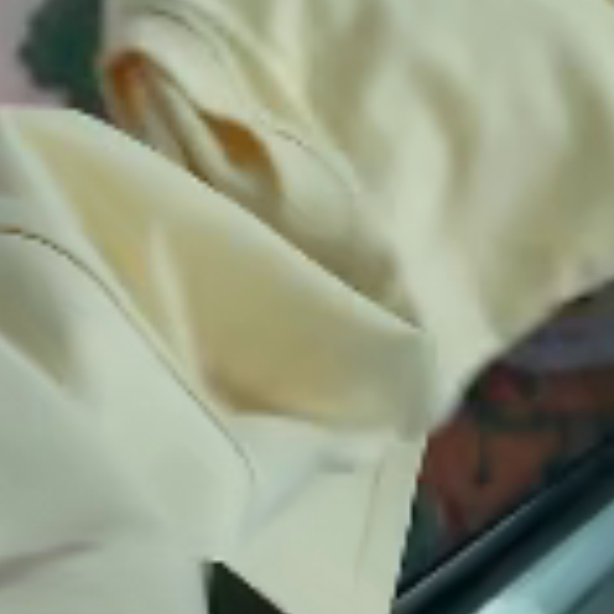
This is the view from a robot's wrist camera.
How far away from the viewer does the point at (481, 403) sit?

Approx. 70.2 cm.

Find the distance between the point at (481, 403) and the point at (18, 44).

Approx. 33.5 cm.

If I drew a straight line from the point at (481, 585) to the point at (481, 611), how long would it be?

Approx. 1.6 cm.

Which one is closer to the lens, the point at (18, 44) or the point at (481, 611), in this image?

The point at (18, 44).

